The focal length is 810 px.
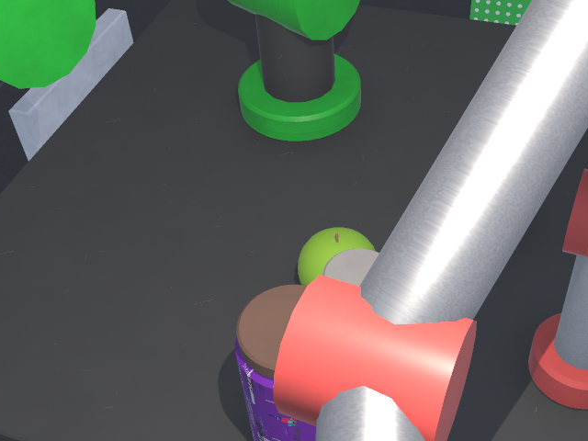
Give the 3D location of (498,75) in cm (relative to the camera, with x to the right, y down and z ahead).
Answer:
(8.0, -5.7, 31.3)

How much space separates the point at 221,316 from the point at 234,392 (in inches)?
3.28

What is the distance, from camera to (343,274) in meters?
0.632

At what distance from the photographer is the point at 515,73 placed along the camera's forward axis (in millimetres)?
307

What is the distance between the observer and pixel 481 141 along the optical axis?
0.305 meters

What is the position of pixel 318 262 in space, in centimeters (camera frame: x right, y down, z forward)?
(2.1, 3.6, 69.5)

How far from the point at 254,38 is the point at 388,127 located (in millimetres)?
257

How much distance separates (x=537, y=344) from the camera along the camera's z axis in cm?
64.9

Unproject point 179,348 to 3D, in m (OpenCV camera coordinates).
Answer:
(-0.101, 0.113, 0.716)

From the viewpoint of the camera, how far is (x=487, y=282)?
0.308 metres

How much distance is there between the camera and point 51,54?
2.187ft

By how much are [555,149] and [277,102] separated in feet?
2.034

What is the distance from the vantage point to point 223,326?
0.730 m

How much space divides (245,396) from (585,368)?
268 mm

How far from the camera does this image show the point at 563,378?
2.054 feet

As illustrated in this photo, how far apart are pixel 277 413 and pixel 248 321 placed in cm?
6.8

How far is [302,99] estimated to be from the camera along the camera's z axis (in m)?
0.898
